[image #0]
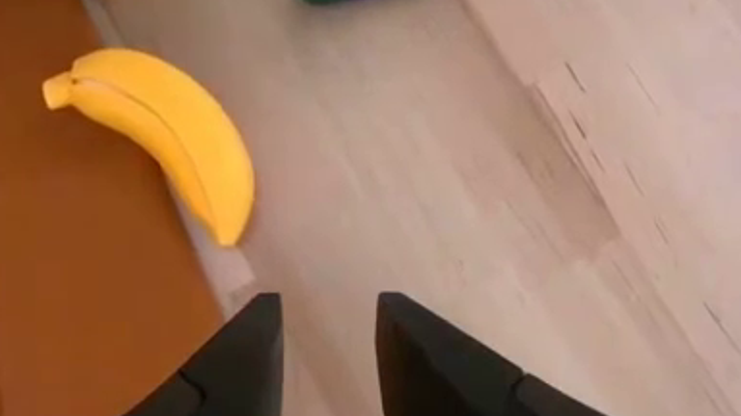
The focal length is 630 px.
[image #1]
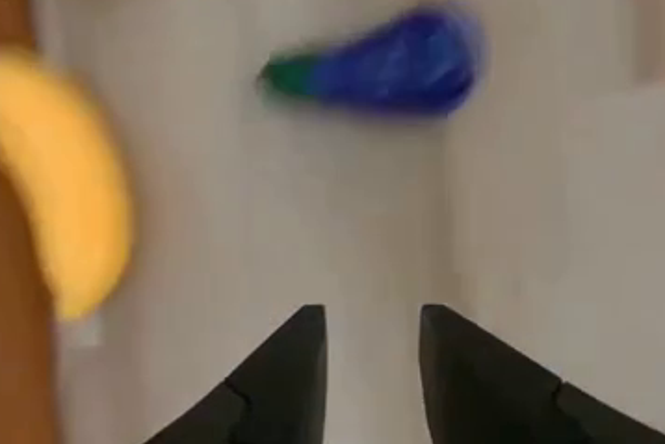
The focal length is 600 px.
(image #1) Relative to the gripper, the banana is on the left.
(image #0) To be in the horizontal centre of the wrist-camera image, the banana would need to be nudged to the right.
